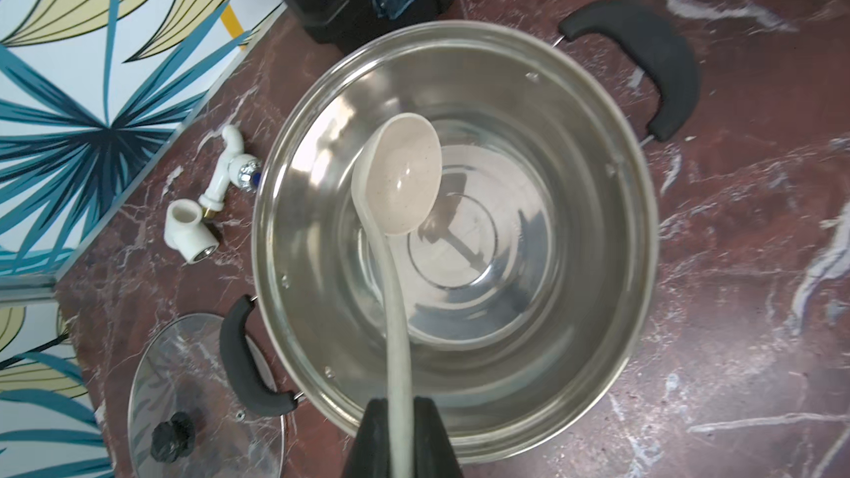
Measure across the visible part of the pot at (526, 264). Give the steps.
True span ≈ 25.7 cm
Edges: (259, 189), (652, 286)
Apparent span = √((652 - 259)² + (286 - 189)²) = 405 px
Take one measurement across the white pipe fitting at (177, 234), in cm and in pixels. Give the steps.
True span ≈ 5.2 cm
Edges: (164, 241), (203, 222)
Apparent span = √((203 - 164)² + (241 - 222)²) = 43 px
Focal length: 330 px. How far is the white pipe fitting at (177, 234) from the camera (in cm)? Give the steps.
Depth = focal length · true span / apparent span = 330 · 5.2 / 43 = 39.9 cm
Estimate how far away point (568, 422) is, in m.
0.17
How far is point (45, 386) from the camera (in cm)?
49.1
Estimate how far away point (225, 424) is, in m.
0.39
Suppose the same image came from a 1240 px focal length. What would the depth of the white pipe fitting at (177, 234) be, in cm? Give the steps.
Depth = focal length · true span / apparent span = 1240 · 5.2 / 43 = 150.0 cm
